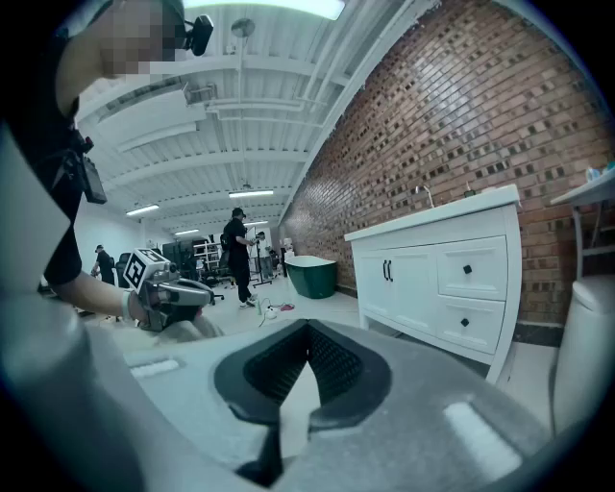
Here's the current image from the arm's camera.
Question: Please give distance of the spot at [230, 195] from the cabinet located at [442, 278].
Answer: 420.1 cm

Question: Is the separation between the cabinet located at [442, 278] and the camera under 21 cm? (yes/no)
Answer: no

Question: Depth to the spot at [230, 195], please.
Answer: 340.8 cm

